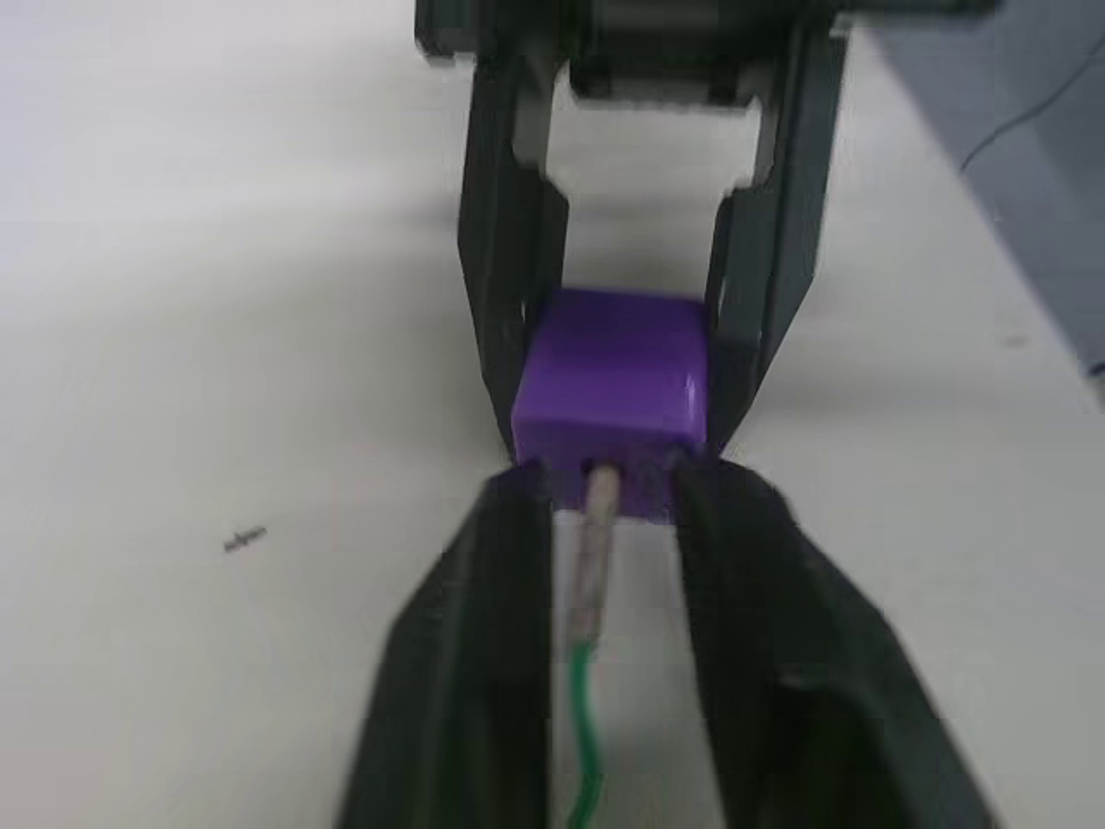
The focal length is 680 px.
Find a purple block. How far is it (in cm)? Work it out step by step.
Pixel: (612, 389)
Endpoints: (516, 395), (705, 413)
Span in the image = sqrt((705 - 516)^2 + (413 - 395)^2) = 190 px
Real span ≈ 3.0 cm
Distance from the camera = focal length * real span / span in the image = 680 * 3.0 / 190 = 10.7 cm
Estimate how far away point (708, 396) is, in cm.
11.2
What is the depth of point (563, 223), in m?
0.127
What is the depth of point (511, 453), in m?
0.124
